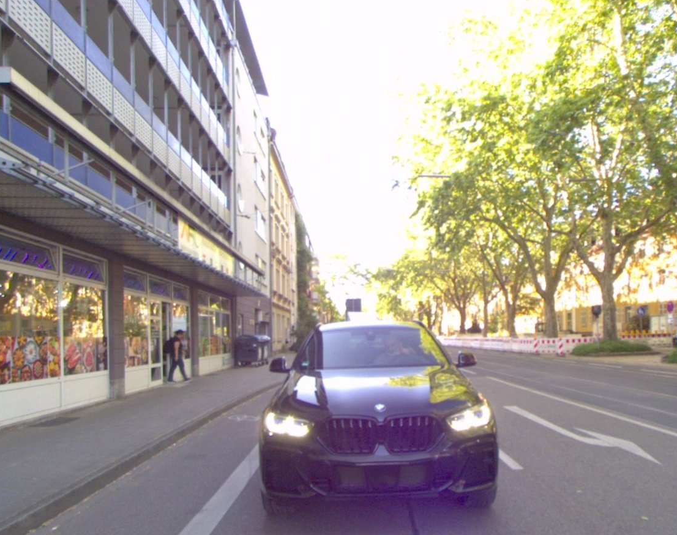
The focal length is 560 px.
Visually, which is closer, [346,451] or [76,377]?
[346,451]

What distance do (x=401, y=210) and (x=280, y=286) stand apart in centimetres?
4075

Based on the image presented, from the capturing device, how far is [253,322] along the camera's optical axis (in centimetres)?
2943

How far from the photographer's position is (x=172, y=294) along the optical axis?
1667 cm

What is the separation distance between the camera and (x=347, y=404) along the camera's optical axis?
4403mm

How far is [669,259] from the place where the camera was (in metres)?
46.4

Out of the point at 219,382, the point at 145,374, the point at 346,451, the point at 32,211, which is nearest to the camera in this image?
the point at 346,451

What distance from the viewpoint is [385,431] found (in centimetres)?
400

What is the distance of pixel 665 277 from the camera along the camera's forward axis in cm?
4743

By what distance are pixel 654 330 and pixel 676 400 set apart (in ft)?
117

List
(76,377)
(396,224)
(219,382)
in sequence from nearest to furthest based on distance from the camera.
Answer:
1. (76,377)
2. (219,382)
3. (396,224)

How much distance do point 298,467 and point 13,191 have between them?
16.2ft

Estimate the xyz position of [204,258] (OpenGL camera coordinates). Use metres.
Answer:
(-3.45, 0.17, -15.01)

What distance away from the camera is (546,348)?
40.3 metres

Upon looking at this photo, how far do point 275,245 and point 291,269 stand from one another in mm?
9956

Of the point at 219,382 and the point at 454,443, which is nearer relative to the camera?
the point at 454,443

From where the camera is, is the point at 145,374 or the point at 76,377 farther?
the point at 145,374

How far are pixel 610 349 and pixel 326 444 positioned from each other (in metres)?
32.5

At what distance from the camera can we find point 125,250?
11.0 m

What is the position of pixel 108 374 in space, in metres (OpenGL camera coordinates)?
(-4.83, -2.31, -11.95)

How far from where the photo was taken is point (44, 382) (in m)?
9.50

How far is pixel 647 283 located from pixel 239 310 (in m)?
41.0

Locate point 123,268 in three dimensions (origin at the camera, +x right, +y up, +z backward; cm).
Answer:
(-474, -9, -1290)
